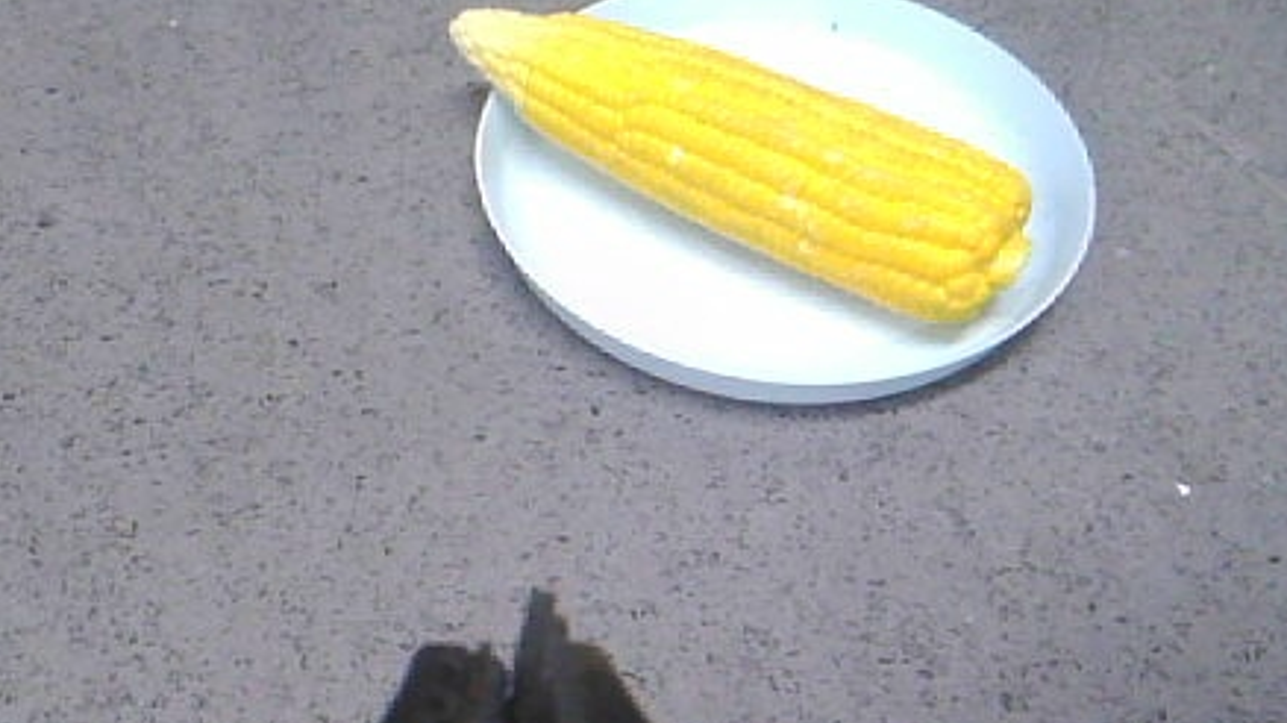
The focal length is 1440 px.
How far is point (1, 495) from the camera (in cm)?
37.7
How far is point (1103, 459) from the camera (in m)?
0.39
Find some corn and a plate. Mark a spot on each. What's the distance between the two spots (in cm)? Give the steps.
Corn: at (862, 198), depth ≈ 38.6 cm
Plate: at (686, 307), depth ≈ 41.4 cm
Difference in the image plane ≈ 5.1 cm
Depth difference = 41.4 − 38.6 = 2.8 cm
Straight-line distance = √(difference in the image plane² + depth difference²) = √(5.1² + 2.8²) = 5.8 cm
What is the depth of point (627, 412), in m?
0.40
